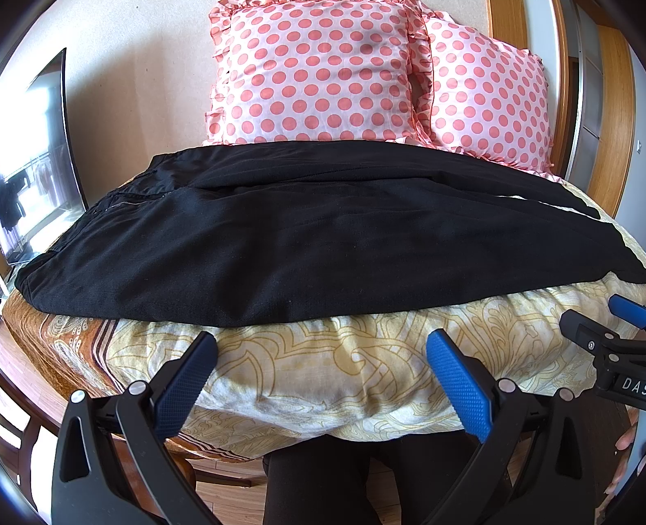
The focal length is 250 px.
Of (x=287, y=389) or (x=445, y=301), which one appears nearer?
(x=287, y=389)

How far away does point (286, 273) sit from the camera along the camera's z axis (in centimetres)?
14.4

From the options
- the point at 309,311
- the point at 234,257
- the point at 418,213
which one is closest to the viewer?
the point at 309,311

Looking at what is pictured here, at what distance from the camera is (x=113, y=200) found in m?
0.270

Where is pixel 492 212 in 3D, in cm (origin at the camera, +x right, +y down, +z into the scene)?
(15.8, -4.7, 19.3)

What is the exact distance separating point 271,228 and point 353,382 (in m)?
0.131

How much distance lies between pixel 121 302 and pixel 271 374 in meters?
0.103

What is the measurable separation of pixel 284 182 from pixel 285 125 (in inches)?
10.03

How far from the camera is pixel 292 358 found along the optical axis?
0.107 m

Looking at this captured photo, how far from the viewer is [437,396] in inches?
3.86

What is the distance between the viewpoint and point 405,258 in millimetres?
161

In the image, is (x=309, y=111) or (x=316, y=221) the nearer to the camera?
(x=316, y=221)

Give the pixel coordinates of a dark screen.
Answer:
[41, 153]

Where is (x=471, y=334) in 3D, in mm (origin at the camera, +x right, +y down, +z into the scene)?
(78, 38, 112)

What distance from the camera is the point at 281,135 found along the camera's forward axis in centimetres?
45.3

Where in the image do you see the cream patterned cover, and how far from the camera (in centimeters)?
[365, 365], 10.3 centimeters

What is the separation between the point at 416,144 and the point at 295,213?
36.6cm

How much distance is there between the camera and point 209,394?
0.320 feet

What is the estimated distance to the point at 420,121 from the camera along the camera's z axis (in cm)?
50.5
